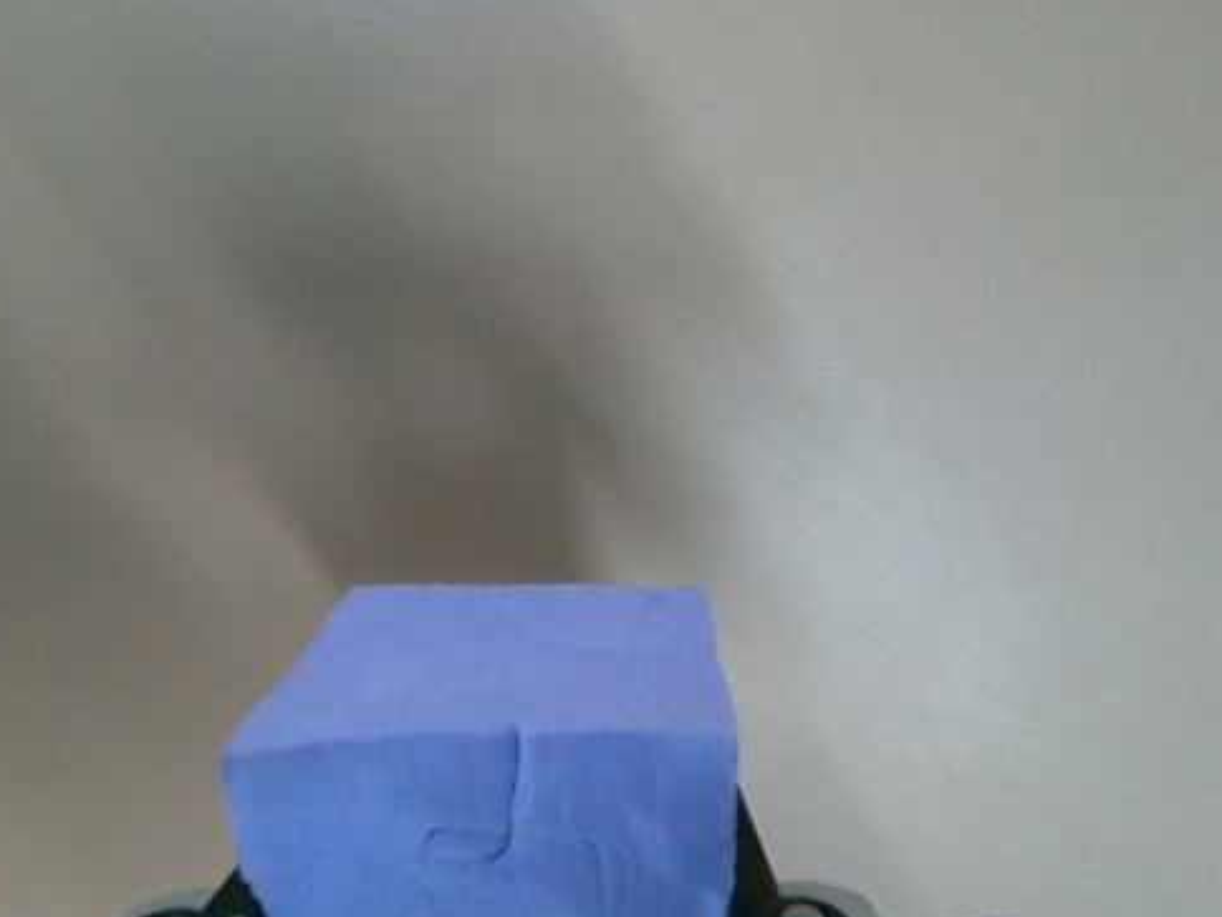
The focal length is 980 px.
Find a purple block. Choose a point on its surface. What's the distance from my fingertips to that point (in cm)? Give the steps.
Where the fingertips would meet: at (517, 819), depth: about 16.4 cm
Purple block: at (483, 802), depth: about 11.0 cm
Ahead = object depth - fingertip depth = 11.0 - 16.4 = -5.4 cm
Right of the fingertips: about 0.0 cm
Down from the fingertips: about -2.2 cm
Total distance = sqrt(ahead^2 + right^2 + down^2) = sqrt((-5.4)^2 + 0.0^2 + (-2.2)^2) = 5.8 cm
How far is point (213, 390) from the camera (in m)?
0.260
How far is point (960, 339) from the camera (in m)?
0.242
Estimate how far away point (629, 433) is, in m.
0.252
